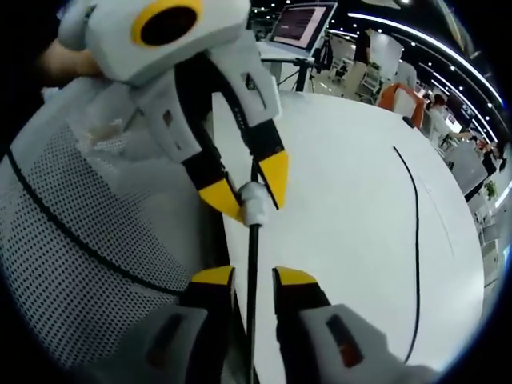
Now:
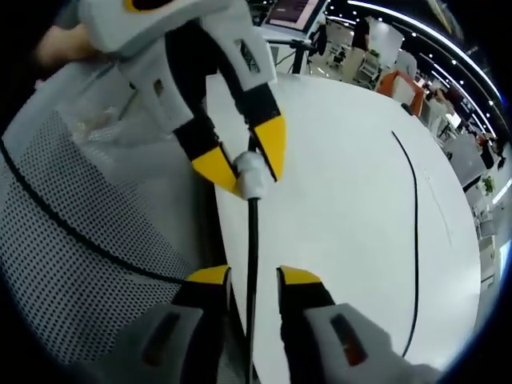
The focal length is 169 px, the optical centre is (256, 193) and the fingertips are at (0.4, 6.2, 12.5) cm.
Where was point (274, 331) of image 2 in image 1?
[271, 334]
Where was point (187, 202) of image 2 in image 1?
[191, 216]
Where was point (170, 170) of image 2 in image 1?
[175, 184]
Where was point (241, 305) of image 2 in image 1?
[241, 312]
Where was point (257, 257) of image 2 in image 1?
[256, 272]
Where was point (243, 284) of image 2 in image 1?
[244, 293]
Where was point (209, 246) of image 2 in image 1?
[211, 259]
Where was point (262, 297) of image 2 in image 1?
[260, 304]
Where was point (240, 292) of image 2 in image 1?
[242, 300]
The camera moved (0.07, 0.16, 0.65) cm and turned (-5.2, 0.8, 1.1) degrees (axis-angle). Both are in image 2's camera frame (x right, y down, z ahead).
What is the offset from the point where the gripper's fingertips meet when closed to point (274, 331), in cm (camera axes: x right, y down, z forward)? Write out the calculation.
In image 1: (271, 334)
Lens distortion: too large to triangulate
Depth by eye ≈ 14.3 cm
Right of the camera ≈ 2.0 cm
Down from the camera ≈ 15.7 cm
Offset = (right, down, depth) - fingertips = (2.0, 15.7, 14.3) - (0.4, 6.2, 12.5) = (1.6, 9.5, 1.8) cm
Between the fingers? no
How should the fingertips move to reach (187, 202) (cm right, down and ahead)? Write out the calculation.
In image 1: (191, 216)
Lens distortion: small
Corrected for the turn = (191, 216) rotated by (5.2, -0.8, -1.1) degrees = (189, 202)
Parallax in x = 189 - 187 = 2 px, too small to triangulate
Depth by eye ≈ 21.6 cm
Right of the camera ≈ -9.3 cm
Down from the camera ≈ 1.2 cm
Offset = (right, down, depth) - fingertips = (-9.3, 1.2, 21.6) - (0.4, 6.2, 12.5) = (-9.7, -5.0, 9.1) cm
Between the fingers? no
